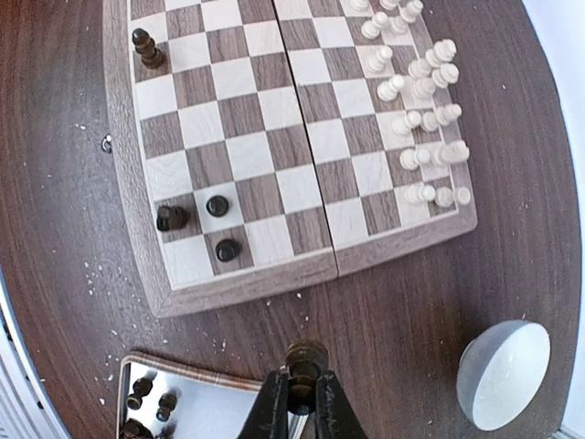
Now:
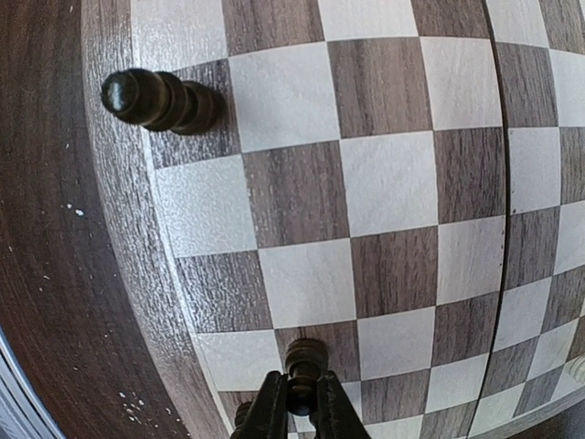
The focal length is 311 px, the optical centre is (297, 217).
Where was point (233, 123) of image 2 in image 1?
[169, 63]
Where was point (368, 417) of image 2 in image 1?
[247, 215]
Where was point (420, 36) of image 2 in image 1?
[243, 24]
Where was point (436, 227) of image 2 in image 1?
[256, 93]
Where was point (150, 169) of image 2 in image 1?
[133, 83]
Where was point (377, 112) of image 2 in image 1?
[225, 53]
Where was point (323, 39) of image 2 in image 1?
[204, 31]
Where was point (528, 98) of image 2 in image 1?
[299, 39]
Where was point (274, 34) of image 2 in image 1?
[186, 31]
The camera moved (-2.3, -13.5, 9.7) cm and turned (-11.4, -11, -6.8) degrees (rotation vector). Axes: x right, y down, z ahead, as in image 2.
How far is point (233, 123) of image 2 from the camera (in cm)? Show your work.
Same point in image 1: (169, 63)
Lens distortion: too large to triangulate
Depth by eye ≈ 8.9 cm
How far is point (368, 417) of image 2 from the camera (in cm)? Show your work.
Same point in image 1: (247, 215)
Lens distortion: too large to triangulate
Depth by eye ≈ 11.6 cm
